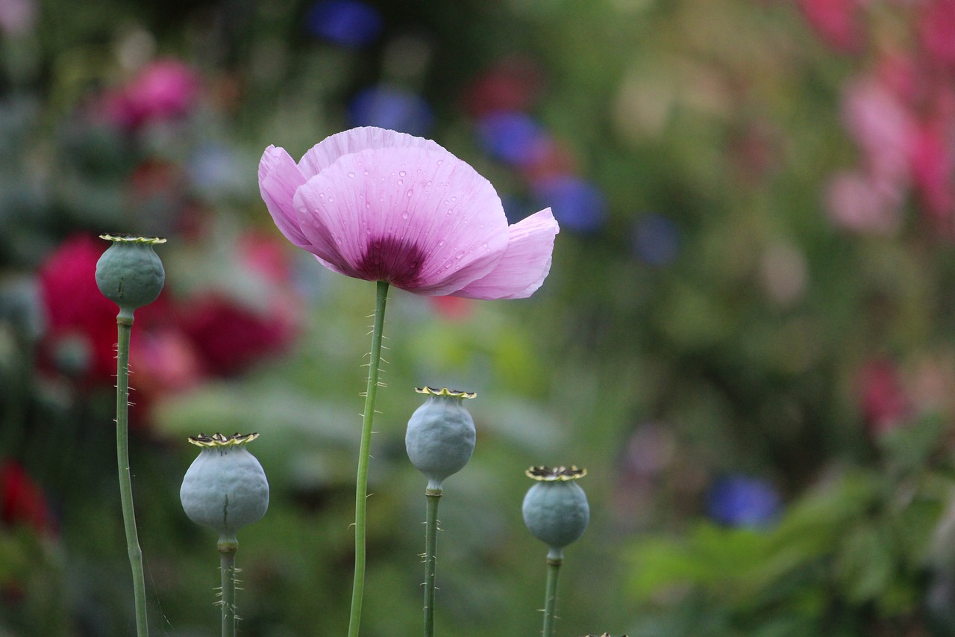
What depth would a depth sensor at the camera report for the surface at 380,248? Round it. 0.55 meters
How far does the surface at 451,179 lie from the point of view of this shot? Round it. 0.53 meters
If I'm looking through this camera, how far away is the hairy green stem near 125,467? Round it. 0.50 meters
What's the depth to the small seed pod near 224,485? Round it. 0.49 meters
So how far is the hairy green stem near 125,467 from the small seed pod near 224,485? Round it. 0.04 meters
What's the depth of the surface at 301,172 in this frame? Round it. 0.54 meters
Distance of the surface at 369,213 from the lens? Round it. 0.54 meters
